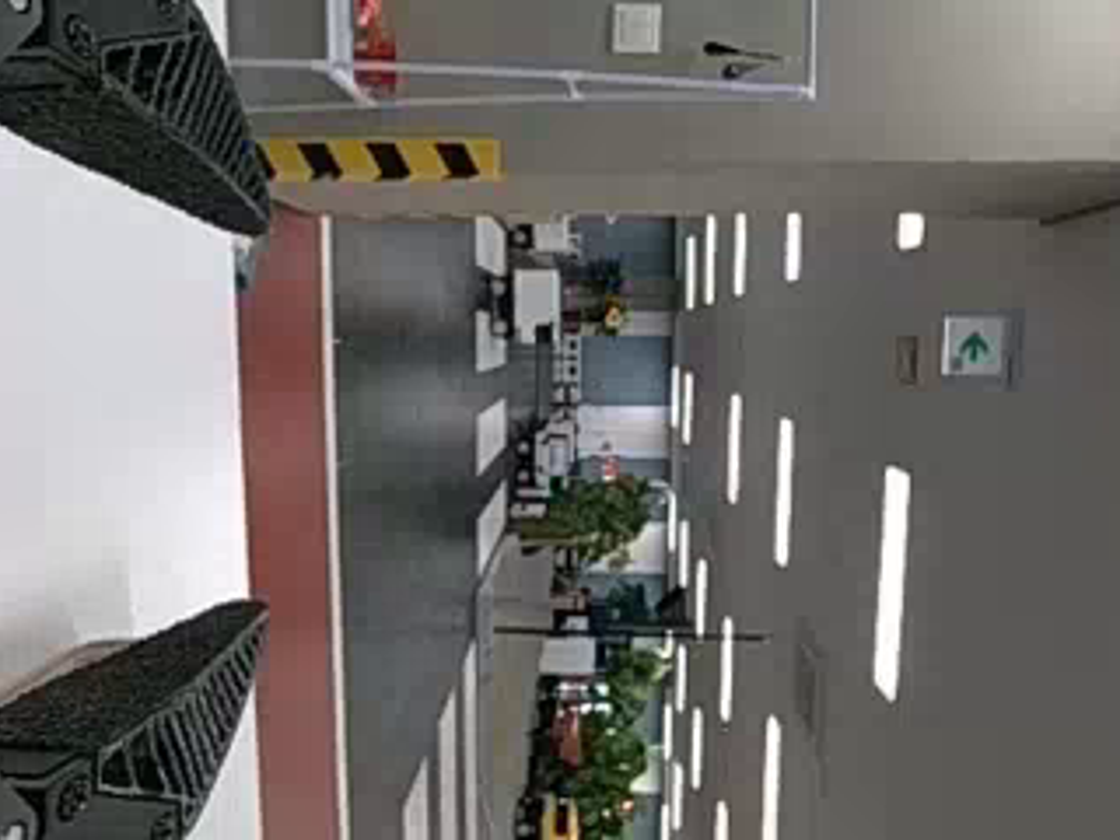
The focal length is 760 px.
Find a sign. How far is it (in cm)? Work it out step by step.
Position in the image: (978, 334)
Edge pixels: (943, 348), (1009, 348)
Apparent size = 1009 - 943 = 66 px
Real size ≈ 25.6 cm
Distance = focal length * real size / apparent size = 760 * 25.6 / 66 = 294.8 cm
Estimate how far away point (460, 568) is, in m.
6.026
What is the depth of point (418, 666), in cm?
465.7
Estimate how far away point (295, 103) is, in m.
2.019
